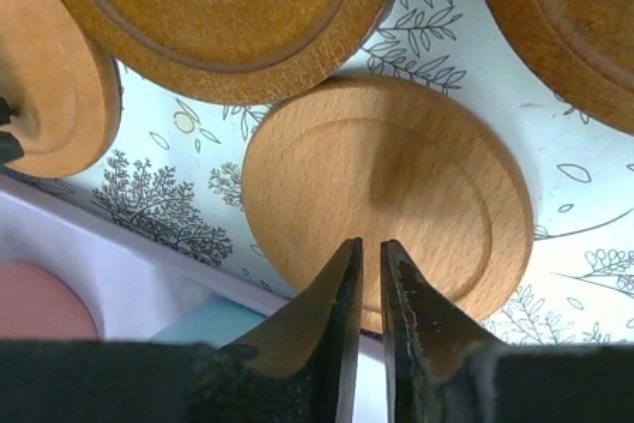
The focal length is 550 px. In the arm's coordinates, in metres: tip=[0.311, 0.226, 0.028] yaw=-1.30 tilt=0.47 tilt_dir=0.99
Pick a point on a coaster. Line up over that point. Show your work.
Coaster: at (376, 160)
Spot straight below the gripper: (389, 218)
Offset right in the picture ≈ -0.003 m
Offset up in the picture ≈ 0.019 m
Picture right, in the arm's axes = (cos(yaw), sin(yaw)) = (cos(-1.30), sin(-1.30)) = (0.267, -0.964)
Picture up, in the arm's axes = (-sin(yaw), cos(yaw)) = (0.964, 0.267)
Move = offset right * picture right + offset up * picture up = -0.003 * (0.267, -0.964) + 0.019 * (0.964, 0.267) = (0.018, 0.008) m
Target = tip + move = (0.311, 0.226) + (0.018, 0.008) = (0.329, 0.234) m
Distance to move = sqrt(0.018^2 + 0.008^2) = 0.01970 m
Lined up already (within 0.02 m)? 0.01970 < 0.02, so yes
